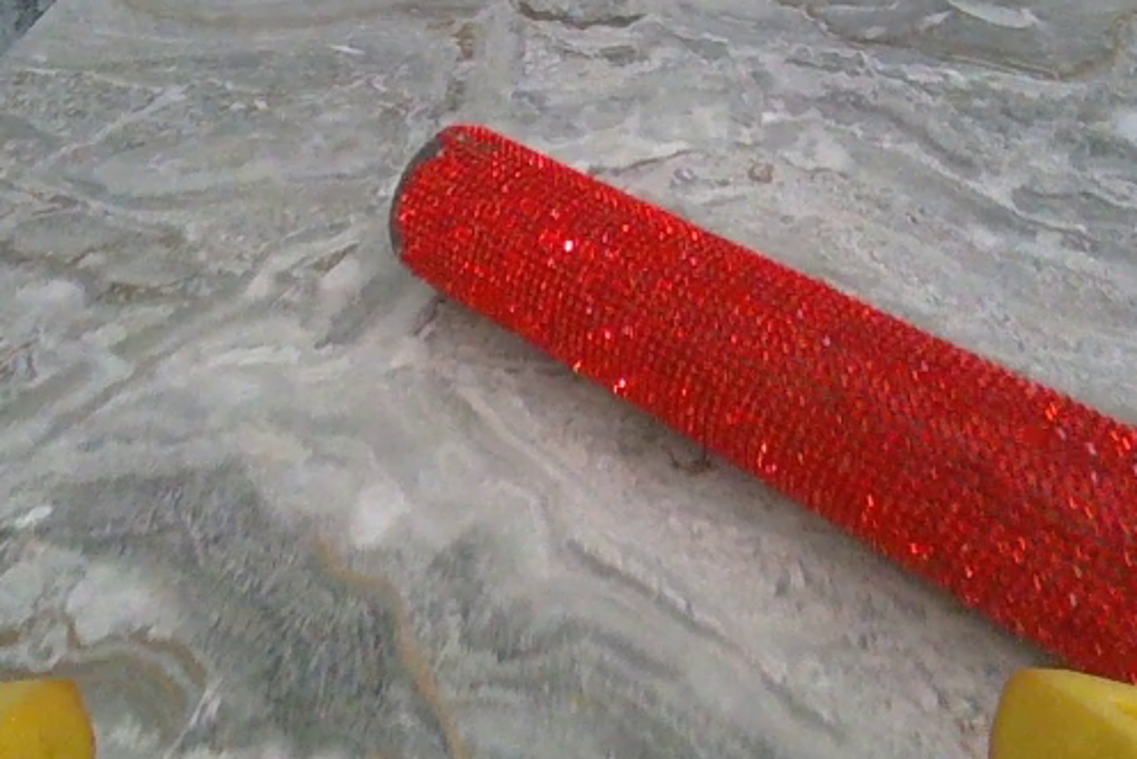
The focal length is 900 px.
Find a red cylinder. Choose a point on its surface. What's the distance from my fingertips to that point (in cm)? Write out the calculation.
Where the fingertips would meet: pixel (535, 727), depth ~ 9.3 cm
Red cylinder: pixel (810, 388), depth ~ 15.5 cm
Forward = object depth - fingertip depth = 15.5 - 9.3 = 6.2 cm
Right of the fingertips ~ 4.8 cm
Down from the fingertips ~ -3.5 cm
Total distance = sqrt(forward**2 + right**2 + down**2) = sqrt(6.2**2 + 4.8**2 + (-3.5)**2) = 8.6 cm
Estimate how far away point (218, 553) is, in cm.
18.2
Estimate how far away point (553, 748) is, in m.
0.154
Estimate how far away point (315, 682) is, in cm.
16.4
